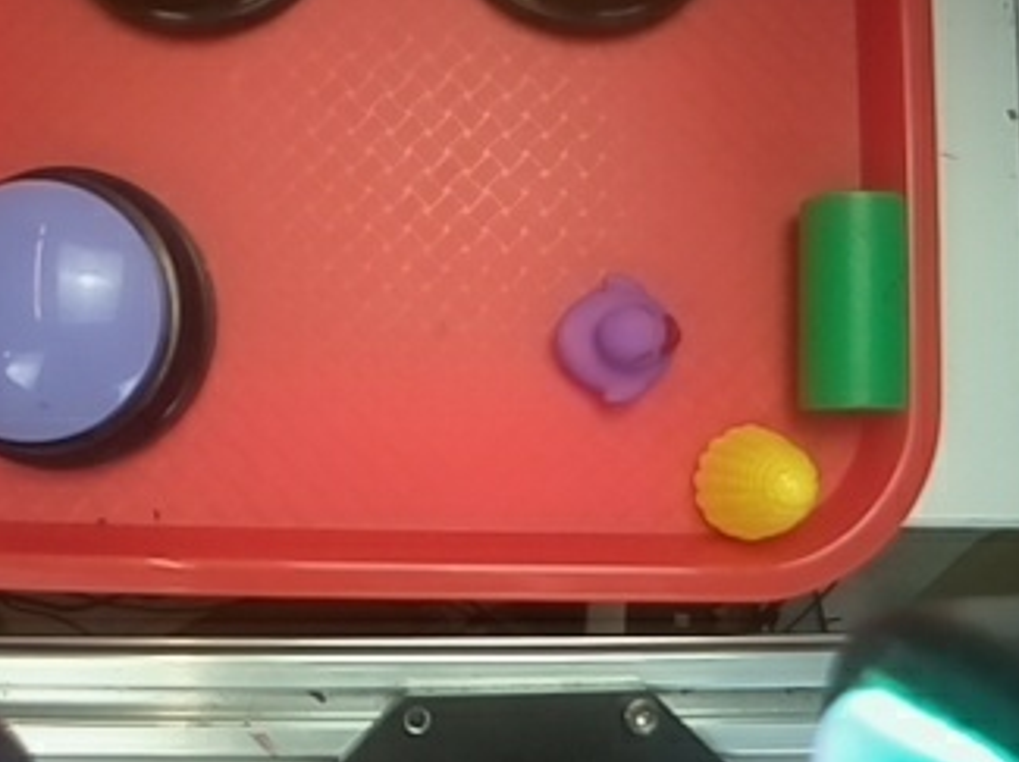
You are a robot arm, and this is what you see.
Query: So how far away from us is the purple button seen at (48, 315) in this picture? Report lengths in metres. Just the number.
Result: 0.274
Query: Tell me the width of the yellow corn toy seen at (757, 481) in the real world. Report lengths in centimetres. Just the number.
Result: 3.5
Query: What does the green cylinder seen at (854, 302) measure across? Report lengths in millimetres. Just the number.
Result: 29
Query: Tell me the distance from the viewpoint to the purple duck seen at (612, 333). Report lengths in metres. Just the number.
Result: 0.286
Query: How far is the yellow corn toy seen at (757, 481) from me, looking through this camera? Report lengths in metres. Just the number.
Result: 0.288
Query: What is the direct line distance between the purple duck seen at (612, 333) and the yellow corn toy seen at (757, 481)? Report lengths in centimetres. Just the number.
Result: 5.8
